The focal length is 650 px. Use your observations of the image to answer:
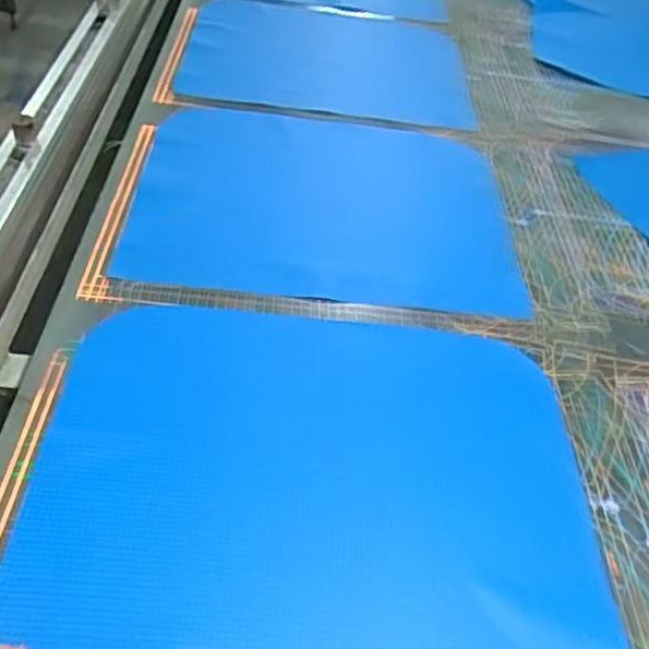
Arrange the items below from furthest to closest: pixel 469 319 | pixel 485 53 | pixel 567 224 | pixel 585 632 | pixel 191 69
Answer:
pixel 485 53
pixel 191 69
pixel 567 224
pixel 469 319
pixel 585 632

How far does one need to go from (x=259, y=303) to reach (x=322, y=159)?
0.885ft

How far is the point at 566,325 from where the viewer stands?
69.6 cm

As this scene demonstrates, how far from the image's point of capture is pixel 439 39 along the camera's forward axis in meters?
1.09

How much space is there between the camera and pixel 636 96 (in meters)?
1.04

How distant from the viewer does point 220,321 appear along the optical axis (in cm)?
64.8

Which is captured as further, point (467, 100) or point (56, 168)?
point (467, 100)

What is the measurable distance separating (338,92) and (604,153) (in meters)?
0.41

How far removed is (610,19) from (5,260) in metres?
1.09

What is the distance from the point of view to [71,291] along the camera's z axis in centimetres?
64.1

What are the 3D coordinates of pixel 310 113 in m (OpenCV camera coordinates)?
(-0.020, -0.304, 0.917)

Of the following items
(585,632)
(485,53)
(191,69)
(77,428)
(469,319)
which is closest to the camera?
(585,632)

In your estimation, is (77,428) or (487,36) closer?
(77,428)

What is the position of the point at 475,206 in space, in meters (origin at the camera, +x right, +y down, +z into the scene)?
(0.187, -0.149, 0.804)

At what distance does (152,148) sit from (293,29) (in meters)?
0.45

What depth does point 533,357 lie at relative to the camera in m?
0.66

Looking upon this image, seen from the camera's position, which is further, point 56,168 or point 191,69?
point 191,69

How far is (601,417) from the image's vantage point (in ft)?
2.04

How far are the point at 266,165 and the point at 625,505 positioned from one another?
54.6 centimetres

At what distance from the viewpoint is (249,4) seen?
1124 millimetres

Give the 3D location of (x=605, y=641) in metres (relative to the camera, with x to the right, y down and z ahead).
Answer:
(0.207, 0.231, 0.492)

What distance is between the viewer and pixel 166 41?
3.237ft

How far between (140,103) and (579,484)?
71.0 centimetres
